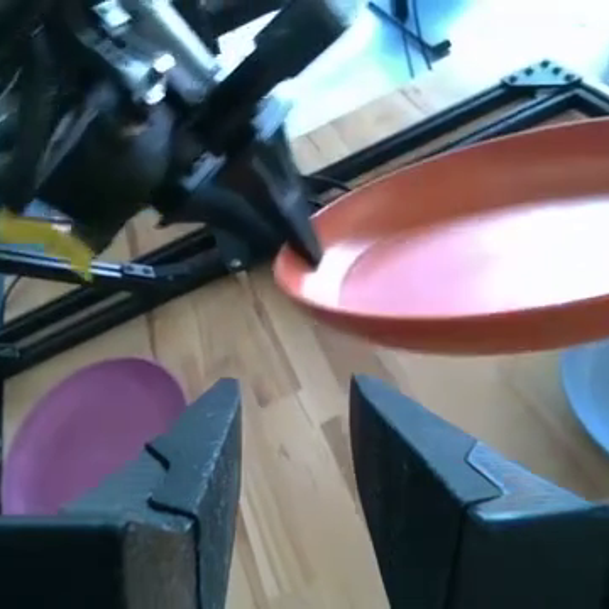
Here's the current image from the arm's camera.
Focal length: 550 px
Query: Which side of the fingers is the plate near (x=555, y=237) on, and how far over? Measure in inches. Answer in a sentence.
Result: The lateral move that lines the hand up with the plate near (x=555, y=237) is 4.8 inches right.
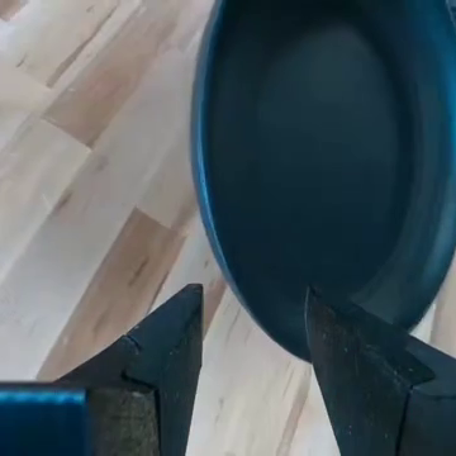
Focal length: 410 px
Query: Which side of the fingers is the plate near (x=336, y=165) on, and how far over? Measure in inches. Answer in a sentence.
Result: The lateral move that lines the hand up with the plate near (x=336, y=165) is 1.8 inches right.
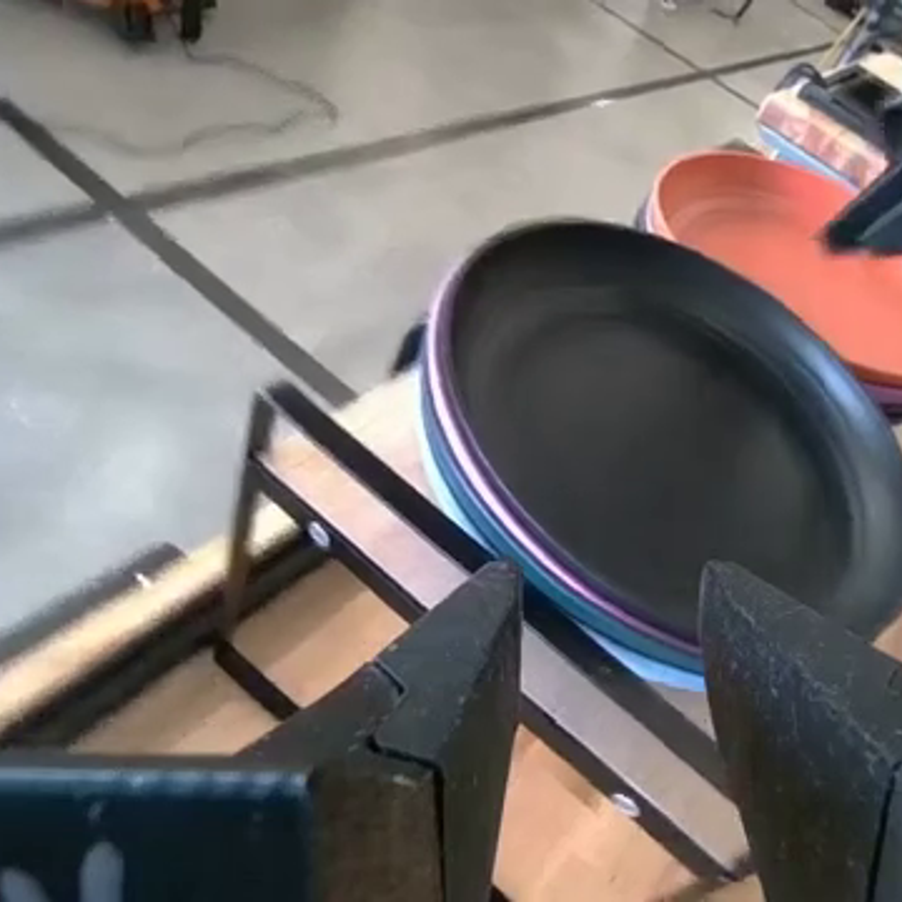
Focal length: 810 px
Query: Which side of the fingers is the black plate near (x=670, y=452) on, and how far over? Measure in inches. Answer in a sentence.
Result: The lateral move that lines the hand up with the black plate near (x=670, y=452) is 1.4 inches right.
